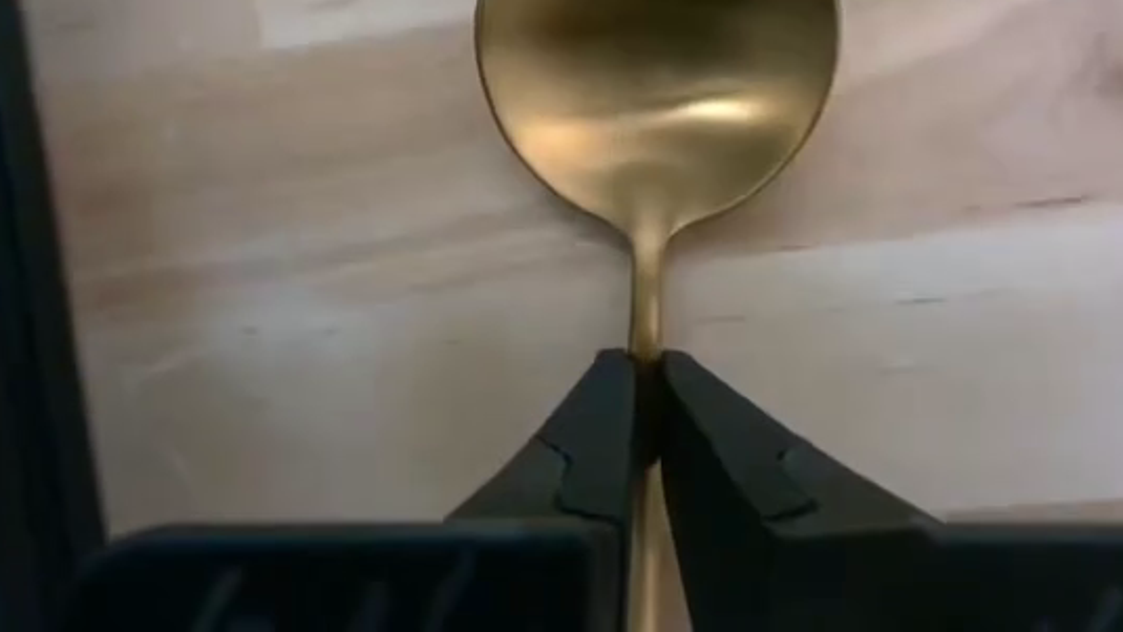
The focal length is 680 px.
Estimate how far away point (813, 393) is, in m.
0.110
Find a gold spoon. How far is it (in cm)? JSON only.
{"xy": [658, 11], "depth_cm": 9.6}
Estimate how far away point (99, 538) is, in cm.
12.8
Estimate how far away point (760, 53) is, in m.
0.096
